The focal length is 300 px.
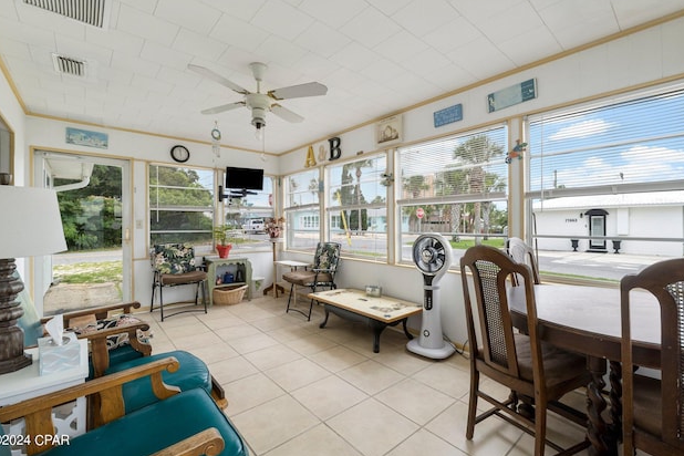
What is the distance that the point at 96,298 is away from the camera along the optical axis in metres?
4.23

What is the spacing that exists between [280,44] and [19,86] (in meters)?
2.79

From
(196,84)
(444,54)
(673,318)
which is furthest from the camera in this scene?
(196,84)

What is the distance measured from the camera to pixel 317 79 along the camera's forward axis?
283 centimetres

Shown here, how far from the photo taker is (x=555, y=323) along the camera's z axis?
132 centimetres

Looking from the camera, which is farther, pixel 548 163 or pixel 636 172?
pixel 548 163

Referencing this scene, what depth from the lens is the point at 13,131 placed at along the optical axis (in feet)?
9.91

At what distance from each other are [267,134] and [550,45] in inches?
139

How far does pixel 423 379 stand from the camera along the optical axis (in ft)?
8.11

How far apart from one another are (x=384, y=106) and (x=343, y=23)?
153 centimetres

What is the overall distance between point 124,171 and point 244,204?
1.80 metres

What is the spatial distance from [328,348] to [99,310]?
198 centimetres

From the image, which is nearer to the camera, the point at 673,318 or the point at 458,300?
the point at 673,318

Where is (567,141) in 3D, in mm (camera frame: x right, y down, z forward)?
(1857, -716, 2435)

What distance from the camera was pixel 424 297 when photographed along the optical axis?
9.67ft

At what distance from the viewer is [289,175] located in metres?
5.67

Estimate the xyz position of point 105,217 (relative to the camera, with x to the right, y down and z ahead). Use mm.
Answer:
(-3310, -149, 4206)

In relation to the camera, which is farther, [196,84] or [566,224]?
[196,84]

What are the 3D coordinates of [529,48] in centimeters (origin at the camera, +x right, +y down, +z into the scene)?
(148, -141, 232)

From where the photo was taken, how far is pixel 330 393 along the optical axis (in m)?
2.26

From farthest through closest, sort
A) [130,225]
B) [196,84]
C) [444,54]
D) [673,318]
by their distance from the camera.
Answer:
[130,225] > [196,84] > [444,54] > [673,318]

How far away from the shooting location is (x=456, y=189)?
3.15 meters

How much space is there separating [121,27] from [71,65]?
3.04 feet
